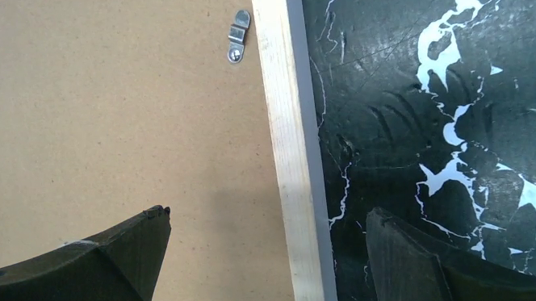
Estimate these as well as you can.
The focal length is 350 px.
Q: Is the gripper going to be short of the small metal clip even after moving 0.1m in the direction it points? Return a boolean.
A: False
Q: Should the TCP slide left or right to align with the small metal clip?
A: Going by the photo, left.
